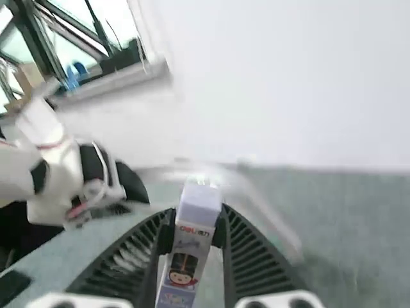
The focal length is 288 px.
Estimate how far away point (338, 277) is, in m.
0.323
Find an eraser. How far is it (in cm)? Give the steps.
Position in the image: (190, 248)
Edge pixels: (173, 243), (208, 253)
Apparent size = √((208 - 173)² + (253 - 243)²) = 36 px
True size ≈ 1.6 cm
Distance = focal length × true size / apparent size = 288 × 1.6 / 36 = 12.8 cm
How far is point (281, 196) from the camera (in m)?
0.493
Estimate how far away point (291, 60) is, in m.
0.491
